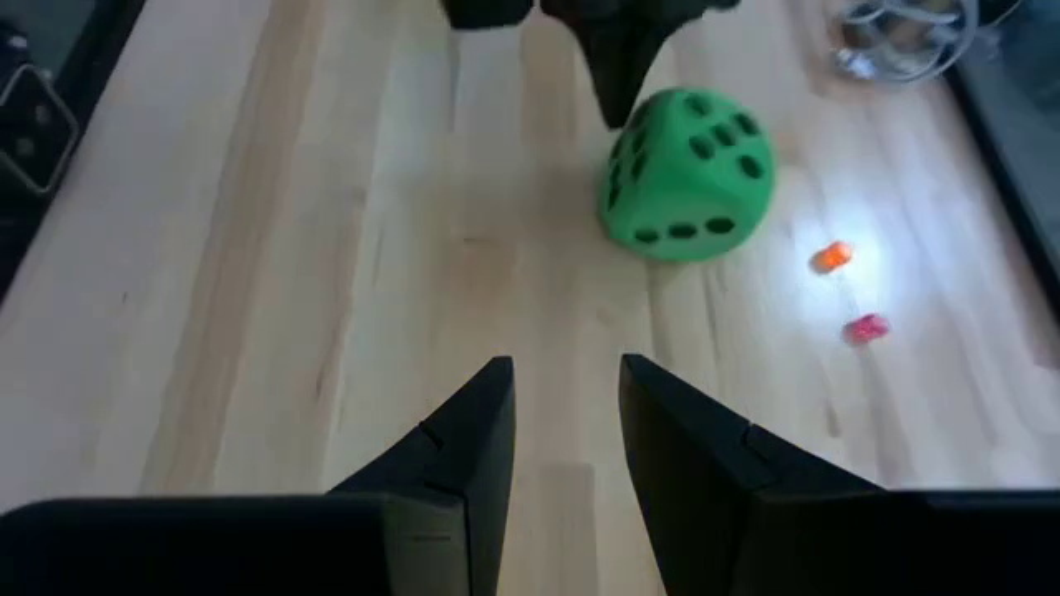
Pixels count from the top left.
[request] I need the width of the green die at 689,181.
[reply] 9.6 cm
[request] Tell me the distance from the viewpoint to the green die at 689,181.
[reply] 29.1 cm
